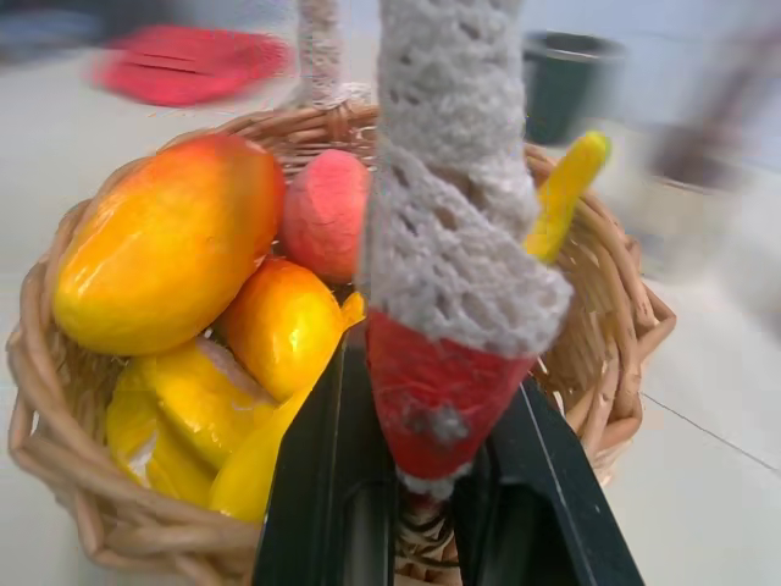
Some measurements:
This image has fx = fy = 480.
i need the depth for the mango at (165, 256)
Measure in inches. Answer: Maybe 5.9 inches.
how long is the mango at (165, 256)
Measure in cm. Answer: About 9.4 centimetres.
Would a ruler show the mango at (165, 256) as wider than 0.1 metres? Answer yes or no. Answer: No.
